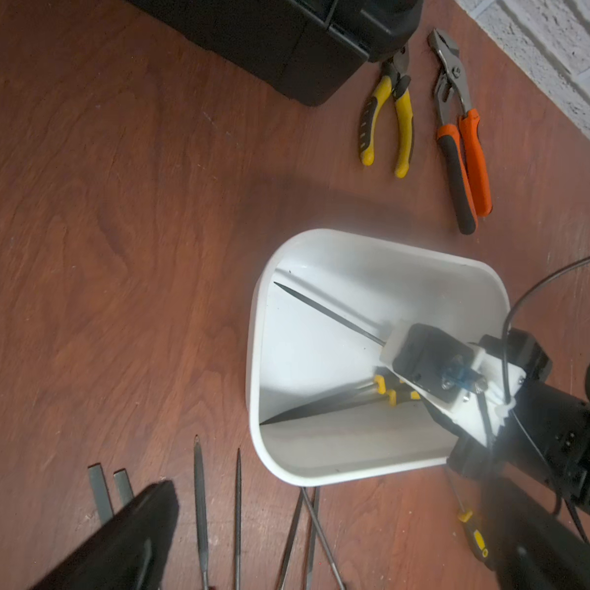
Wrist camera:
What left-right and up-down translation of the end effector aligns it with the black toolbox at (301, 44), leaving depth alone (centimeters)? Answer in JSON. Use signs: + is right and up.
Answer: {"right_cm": -2.0, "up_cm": 13.2}
